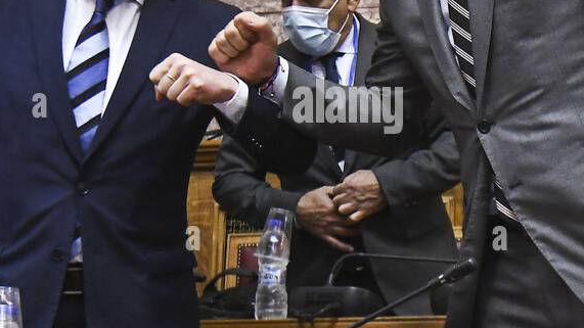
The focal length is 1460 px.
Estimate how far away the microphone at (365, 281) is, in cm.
267.0
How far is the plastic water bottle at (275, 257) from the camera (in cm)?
317.0
